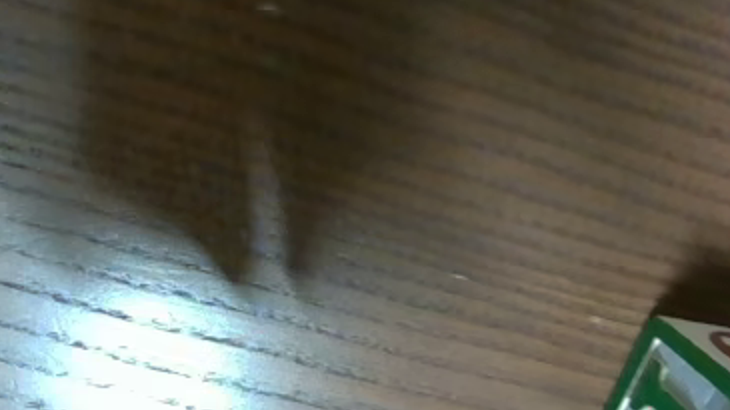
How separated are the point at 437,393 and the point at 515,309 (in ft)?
0.074

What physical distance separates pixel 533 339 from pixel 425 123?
50 millimetres

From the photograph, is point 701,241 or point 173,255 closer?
point 173,255

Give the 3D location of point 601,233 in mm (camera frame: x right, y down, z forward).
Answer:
(43, 5, 127)

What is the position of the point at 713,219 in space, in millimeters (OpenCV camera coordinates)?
(64, 3, 132)

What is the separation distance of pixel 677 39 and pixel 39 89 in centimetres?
10.4

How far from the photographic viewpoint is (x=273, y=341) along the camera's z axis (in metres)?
0.118

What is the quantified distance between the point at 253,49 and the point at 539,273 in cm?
6.7

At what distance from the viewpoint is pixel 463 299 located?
12.5 centimetres

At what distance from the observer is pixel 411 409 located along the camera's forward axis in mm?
131

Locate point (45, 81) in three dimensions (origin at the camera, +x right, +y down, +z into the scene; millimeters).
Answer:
(-49, -19, 95)

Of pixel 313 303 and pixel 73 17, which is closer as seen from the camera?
pixel 73 17

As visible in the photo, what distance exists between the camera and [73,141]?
0.323ft

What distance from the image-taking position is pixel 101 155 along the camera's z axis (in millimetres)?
100

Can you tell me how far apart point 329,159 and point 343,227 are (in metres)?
0.013

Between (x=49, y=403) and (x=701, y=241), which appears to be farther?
(x=701, y=241)

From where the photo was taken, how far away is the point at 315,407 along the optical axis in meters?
0.125

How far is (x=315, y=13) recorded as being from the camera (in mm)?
102

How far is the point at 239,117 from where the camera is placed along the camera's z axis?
104mm

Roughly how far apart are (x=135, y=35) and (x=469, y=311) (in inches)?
3.04

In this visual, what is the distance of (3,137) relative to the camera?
0.314ft
